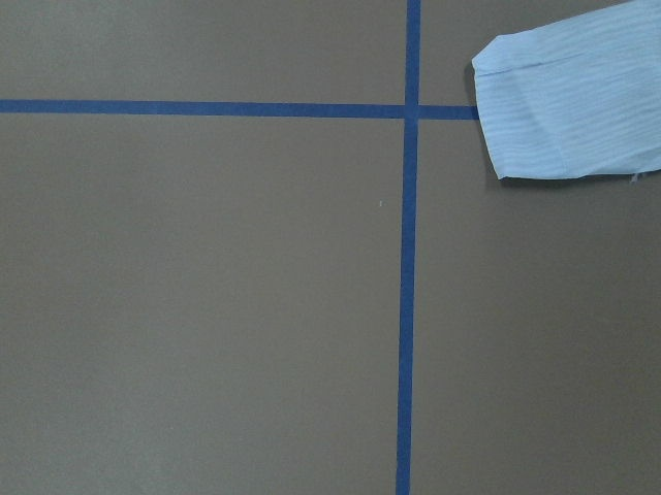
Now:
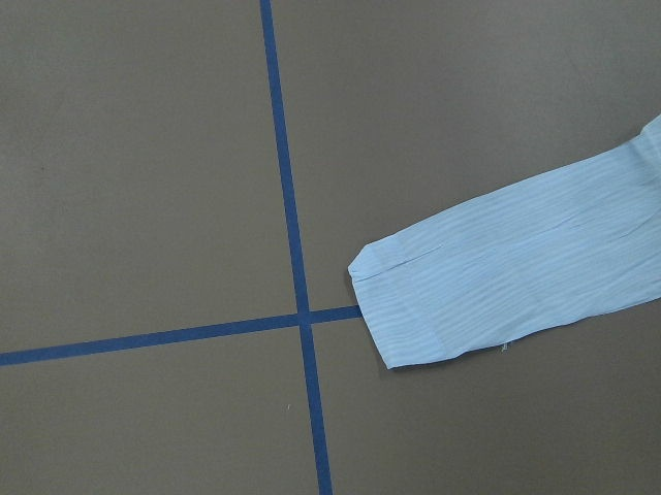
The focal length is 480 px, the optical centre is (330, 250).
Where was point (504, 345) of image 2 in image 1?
[634, 176]
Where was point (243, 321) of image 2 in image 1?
[342, 104]
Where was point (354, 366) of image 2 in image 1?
[459, 172]
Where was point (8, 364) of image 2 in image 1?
[87, 113]
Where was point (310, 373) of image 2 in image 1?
[409, 172]
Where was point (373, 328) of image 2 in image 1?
[489, 133]
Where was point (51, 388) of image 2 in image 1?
[130, 144]
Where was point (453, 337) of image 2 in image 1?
[580, 157]
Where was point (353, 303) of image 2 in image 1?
[470, 103]
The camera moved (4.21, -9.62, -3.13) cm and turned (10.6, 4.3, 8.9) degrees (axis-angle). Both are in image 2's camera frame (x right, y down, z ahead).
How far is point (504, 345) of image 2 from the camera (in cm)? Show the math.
Match in image 1: (634, 176)
Lens distortion: small
With the camera's turn undone = (634, 176) rotated by (-10.6, -4.3, -8.9) degrees = (573, 226)
Parallax in y = 226 - 345 = -119 px
Pixels from centre = 226 - 250 = -24 px
Depth = (focal length * move down - pixels from centre * move ahead) / parallax = (480 * (-9.62) - (-24) * (-3.13)) / (-119) = (-4617.6 - 75.12) / (-119) = -4692.72 / (-119) = 39.4 cm
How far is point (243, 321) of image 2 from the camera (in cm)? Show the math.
Match in image 1: (342, 104)
Lens distortion: small
With the camera's turn undone = (342, 104) rotated by (-10.6, -4.3, -8.9) degrees = (291, 199)
Parallax in y = 199 - 321 = -122 px
Pixels from centre = 199 - 250 = -51 px
Depth = (focal length * move down - pixels from centre * move ahead) / parallax = (480 * (-9.62) - (-51) * (-3.13)) / (-122) = (-4617.6 - 159.63) / (-122) = -4777.23 / (-122) = 39.2 cm
